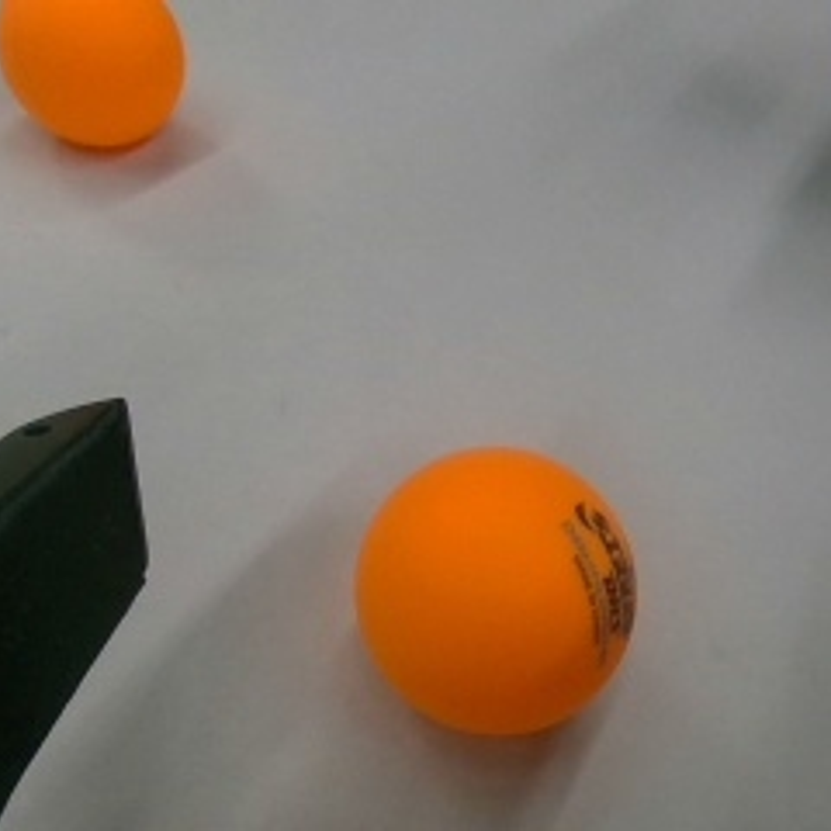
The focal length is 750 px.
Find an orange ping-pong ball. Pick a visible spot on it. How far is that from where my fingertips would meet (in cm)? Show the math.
Where the fingertips would meet: pixel (496, 429), depth ≈ 11.2 cm
Orange ping-pong ball: pixel (496, 590), depth ≈ 9.3 cm
Forward = object depth − fingertip depth = 9.3 − 11.2 = -1.9 cm
Right of the fingertips ≈ -0.2 cm
Down from the fingertips ≈ 2.0 cm
Distance = √(forward² + right² + down²) = √((-1.9)² + (-0.2)² + 2.0²) = 2.8 cm
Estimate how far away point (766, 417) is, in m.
0.170
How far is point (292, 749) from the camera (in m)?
0.110
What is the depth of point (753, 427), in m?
0.167
